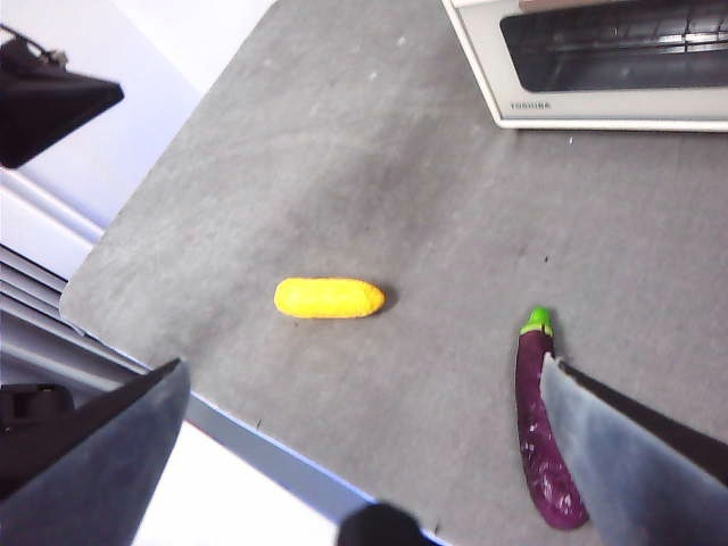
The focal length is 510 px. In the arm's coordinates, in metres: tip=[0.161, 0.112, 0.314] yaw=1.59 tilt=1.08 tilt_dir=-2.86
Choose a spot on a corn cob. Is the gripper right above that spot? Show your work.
Corn cob: at (328, 297)
Where the gripper would land: below the image
Offset right in the image ≈ -0.174 m
Offset up in the image ≈ 0.239 m
Image right, in the arm's axes = (cos(yaw), sin(yaw)) = (cos(1.59), sin(1.59)) = (-0.019, 1.000)
Image up, in the arm's axes = (-sin(yaw), cos(yaw)) = (-1.000, -0.019)
Move = offset right × image right + offset up × image up = -0.174 × (-0.019, 1.000) + 0.239 × (-1.000, -0.019) = (-0.236, -0.179) m
New position = tip + move = (0.161, 0.112) + (-0.236, -0.179) = (-0.075, -0.067) m
Length of the move = √((-0.236)² + (-0.179)²) = 0.296 m
Lined up (within 0.02 m)? 0.296 ≥ 0.02, so no
